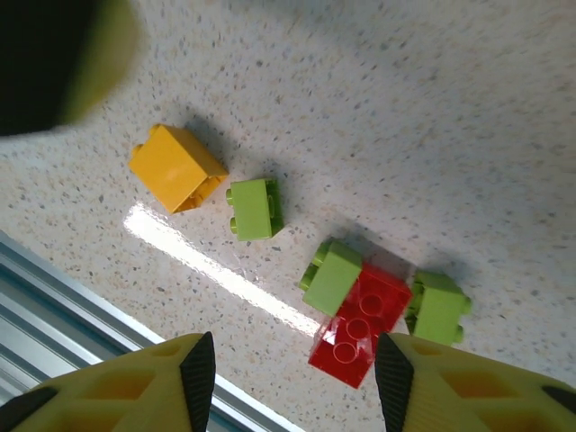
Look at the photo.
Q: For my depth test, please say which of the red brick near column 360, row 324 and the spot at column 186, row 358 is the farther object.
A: The red brick near column 360, row 324
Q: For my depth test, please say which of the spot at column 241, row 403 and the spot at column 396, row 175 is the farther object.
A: The spot at column 241, row 403
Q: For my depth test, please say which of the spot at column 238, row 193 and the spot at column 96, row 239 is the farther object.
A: The spot at column 96, row 239
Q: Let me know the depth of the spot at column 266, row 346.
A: About 22.8 cm
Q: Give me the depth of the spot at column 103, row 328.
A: About 25.3 cm
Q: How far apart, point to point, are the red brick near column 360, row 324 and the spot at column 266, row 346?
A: About 6.9 cm
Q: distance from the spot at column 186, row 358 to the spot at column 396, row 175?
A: About 16.0 cm
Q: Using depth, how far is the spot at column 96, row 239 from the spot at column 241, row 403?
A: About 15.1 cm
